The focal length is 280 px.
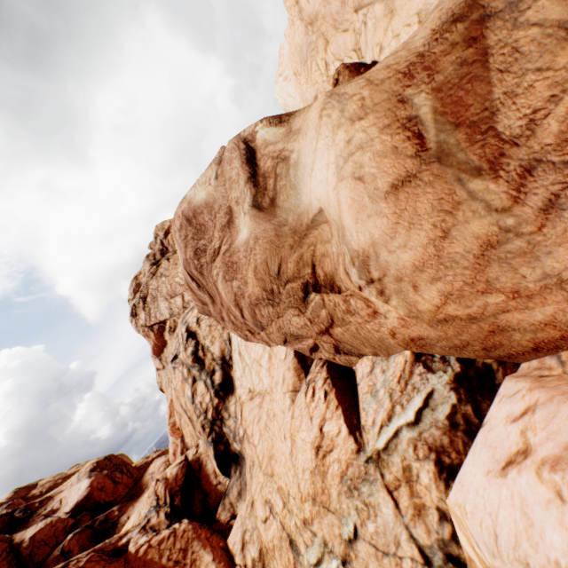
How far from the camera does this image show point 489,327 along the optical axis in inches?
229

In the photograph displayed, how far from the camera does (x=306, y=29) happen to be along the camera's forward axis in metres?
13.1

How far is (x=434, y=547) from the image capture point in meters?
5.60

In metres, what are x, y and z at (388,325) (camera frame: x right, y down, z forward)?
(2.58, 1.02, 7.02)

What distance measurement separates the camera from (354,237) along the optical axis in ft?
21.3

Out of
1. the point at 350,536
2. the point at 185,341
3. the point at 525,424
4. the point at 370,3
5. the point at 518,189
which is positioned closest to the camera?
the point at 518,189

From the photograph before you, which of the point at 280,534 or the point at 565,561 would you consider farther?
the point at 280,534

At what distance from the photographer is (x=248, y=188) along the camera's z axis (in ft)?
30.4

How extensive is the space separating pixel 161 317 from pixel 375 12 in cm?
3149

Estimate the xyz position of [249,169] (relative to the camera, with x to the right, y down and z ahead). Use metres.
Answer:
(-1.12, -3.76, 9.28)

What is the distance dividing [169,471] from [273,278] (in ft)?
38.0

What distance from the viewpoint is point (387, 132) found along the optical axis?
5453 millimetres

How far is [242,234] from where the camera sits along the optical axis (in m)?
10.4

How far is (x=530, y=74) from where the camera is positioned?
4797 mm

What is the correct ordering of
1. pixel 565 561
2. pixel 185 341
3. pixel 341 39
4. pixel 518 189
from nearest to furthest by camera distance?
pixel 565 561 < pixel 518 189 < pixel 341 39 < pixel 185 341

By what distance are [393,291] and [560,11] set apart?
5321mm

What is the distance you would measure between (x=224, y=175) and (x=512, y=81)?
811 cm

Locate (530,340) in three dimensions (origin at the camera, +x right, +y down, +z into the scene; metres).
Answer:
(4.92, 1.13, 5.67)

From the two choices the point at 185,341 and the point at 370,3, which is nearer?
the point at 370,3

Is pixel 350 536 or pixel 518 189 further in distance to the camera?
pixel 350 536

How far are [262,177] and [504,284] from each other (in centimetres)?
697

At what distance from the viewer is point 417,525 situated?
19.1ft

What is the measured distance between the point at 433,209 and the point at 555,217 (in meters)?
1.71
